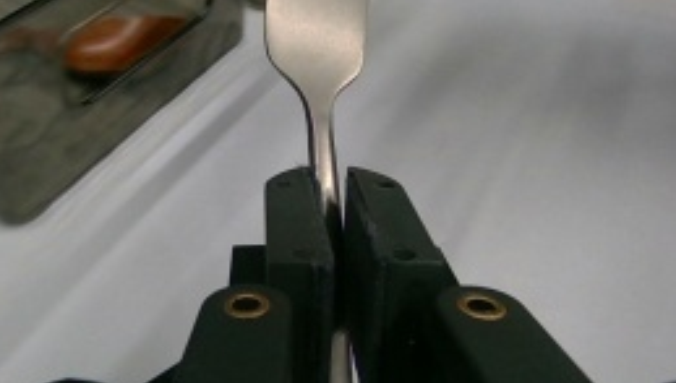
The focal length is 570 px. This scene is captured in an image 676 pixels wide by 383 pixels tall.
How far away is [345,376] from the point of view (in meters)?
0.082

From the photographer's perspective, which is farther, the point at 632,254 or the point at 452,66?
the point at 452,66

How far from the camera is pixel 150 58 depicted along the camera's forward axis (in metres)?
0.217

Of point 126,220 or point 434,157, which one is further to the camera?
point 434,157

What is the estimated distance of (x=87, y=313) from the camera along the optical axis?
0.583 ft

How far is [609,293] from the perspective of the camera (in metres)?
0.216

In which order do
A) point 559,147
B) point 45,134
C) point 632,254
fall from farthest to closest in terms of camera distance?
point 559,147 > point 632,254 > point 45,134

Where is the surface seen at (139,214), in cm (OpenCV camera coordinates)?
(-7.4, 0.9, 20.6)

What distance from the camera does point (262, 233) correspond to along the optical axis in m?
0.208

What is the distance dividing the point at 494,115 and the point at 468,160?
0.115ft

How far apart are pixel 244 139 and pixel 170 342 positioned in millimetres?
95

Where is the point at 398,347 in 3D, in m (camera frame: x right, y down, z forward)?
(0.008, 0.021, 0.076)

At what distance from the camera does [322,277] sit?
0.244ft

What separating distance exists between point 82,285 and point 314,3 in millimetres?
123

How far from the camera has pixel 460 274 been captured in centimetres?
21.1

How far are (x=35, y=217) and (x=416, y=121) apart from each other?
16.5 centimetres

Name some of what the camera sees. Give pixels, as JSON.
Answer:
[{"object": "orange-red spoon", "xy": [121, 42]}]

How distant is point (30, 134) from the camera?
17.5 centimetres
